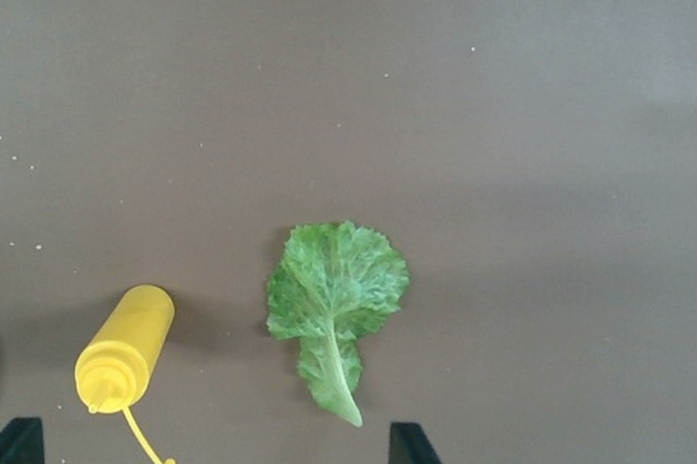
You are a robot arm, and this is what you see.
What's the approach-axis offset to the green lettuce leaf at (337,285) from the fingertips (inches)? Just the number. 13
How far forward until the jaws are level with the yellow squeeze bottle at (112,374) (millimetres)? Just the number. 195
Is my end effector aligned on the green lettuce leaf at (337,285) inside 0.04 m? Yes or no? No.
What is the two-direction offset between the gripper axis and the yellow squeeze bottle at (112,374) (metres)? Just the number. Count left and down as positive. 0.08, 0.06
